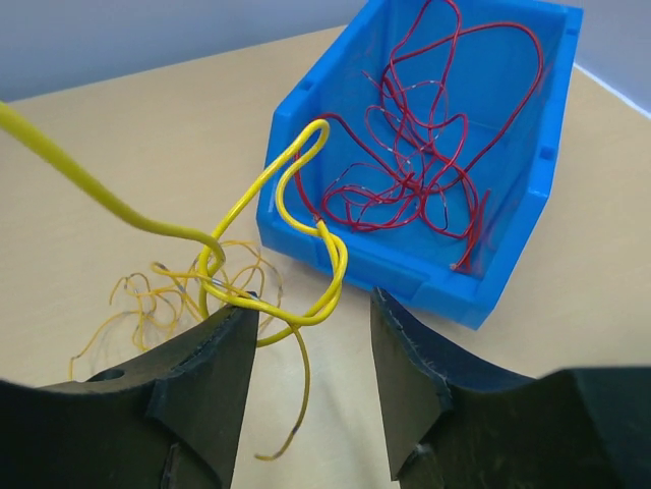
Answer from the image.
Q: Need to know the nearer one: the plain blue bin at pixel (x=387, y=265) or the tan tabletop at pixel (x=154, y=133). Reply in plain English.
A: Comparing how far the plain blue bin at pixel (x=387, y=265) and the tan tabletop at pixel (x=154, y=133) are from the camera, the nearer is the plain blue bin.
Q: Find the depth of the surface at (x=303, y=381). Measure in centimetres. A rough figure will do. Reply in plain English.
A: The camera is separated from the surface at (x=303, y=381) by 25 centimetres.
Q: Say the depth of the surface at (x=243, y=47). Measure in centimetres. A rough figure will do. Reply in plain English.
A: Measured from the camera, the surface at (x=243, y=47) is 52 centimetres away.
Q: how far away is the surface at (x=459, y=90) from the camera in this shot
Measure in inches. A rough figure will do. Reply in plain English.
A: The surface at (x=459, y=90) sits 14 inches from the camera.
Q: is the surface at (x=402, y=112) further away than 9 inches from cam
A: yes
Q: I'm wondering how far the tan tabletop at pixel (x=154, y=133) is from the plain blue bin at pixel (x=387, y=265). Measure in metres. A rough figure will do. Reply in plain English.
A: The Euclidean distance from the plain blue bin at pixel (x=387, y=265) to the tan tabletop at pixel (x=154, y=133) measures 0.28 metres.
